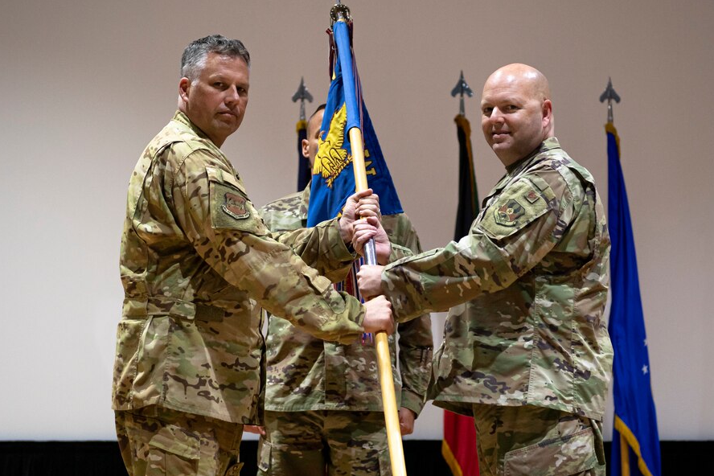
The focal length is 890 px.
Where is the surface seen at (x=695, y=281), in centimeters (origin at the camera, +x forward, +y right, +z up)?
(479, 182, -23)

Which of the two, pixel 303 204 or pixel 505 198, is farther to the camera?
pixel 303 204

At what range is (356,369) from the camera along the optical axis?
3127 millimetres

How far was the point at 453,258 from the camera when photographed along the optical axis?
2.67 meters

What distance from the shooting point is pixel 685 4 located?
493 centimetres

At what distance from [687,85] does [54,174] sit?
3465mm

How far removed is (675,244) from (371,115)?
5.87 feet

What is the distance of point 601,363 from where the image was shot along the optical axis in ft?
8.84

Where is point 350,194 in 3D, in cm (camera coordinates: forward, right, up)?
(315, -2, 16)

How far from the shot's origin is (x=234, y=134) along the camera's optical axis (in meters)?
4.74

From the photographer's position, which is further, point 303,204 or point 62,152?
point 62,152

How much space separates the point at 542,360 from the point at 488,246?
37 centimetres

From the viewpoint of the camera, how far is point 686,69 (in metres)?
4.89

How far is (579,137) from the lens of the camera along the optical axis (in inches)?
191

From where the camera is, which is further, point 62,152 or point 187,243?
point 62,152

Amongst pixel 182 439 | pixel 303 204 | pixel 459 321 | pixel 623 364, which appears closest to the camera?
pixel 182 439

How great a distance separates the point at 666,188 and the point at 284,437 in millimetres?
2746

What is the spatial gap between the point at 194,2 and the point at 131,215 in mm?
2726

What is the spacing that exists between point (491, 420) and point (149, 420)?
3.30 ft

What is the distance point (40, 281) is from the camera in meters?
4.67

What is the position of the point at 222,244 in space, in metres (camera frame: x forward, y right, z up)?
(2.41, -0.36, -0.02)

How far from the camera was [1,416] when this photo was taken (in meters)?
4.57

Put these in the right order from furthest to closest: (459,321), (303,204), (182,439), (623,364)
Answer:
(623,364) > (303,204) > (459,321) > (182,439)
